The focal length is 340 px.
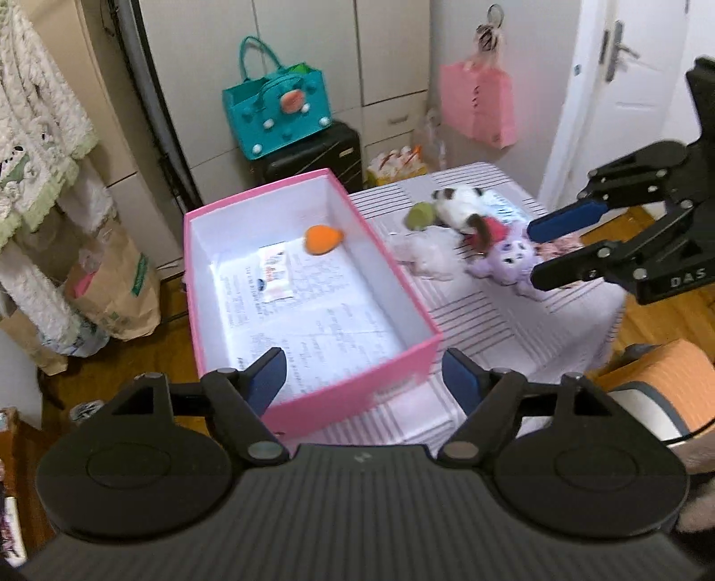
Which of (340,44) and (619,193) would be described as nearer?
(619,193)

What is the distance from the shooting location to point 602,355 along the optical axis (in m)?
0.458

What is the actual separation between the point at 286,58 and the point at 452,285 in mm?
905

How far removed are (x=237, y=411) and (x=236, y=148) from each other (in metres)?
1.100

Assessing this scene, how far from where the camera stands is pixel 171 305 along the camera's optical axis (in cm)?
122.0

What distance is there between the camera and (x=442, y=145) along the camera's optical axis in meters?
1.306

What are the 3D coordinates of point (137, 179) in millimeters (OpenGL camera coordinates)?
(-781, 339, -948)

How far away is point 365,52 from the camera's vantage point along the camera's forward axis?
99.8 cm

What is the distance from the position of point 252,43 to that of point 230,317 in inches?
33.50

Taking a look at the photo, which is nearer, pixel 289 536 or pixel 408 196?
pixel 289 536

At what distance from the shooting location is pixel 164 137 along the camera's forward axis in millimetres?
988

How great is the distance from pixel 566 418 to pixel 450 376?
0.231 feet

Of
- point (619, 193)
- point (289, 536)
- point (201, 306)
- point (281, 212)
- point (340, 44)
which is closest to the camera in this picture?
point (289, 536)

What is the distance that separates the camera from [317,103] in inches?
34.64

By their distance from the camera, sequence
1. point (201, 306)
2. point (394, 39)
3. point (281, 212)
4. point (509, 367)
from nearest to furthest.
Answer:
point (201, 306), point (509, 367), point (281, 212), point (394, 39)

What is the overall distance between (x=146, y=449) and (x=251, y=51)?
1.070 m

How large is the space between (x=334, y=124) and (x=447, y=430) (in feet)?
3.183

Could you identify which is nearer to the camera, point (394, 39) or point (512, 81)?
point (512, 81)

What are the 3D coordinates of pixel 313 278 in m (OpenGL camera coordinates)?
(-0.061, -0.003, -0.440)

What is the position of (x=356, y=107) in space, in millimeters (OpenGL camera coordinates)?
(-13, 640, -1149)

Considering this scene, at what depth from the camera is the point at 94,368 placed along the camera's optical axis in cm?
101.9

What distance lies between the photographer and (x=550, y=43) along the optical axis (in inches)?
26.08

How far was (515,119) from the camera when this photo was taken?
0.935 meters
